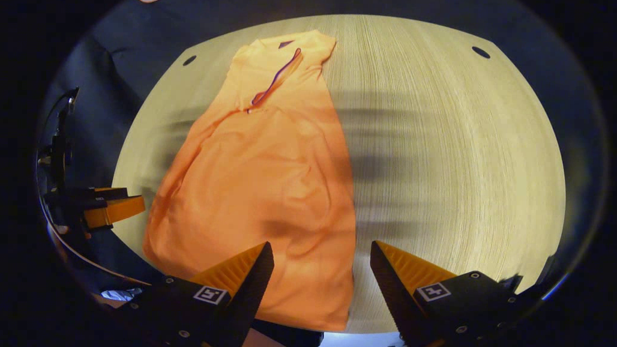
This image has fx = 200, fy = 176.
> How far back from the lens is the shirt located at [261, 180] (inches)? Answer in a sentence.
The depth at the shirt located at [261, 180] is 8.6 in.
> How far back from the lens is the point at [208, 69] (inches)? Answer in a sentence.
The depth at the point at [208, 69] is 14.5 in.
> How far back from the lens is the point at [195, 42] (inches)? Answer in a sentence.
The depth at the point at [195, 42] is 18.9 in.
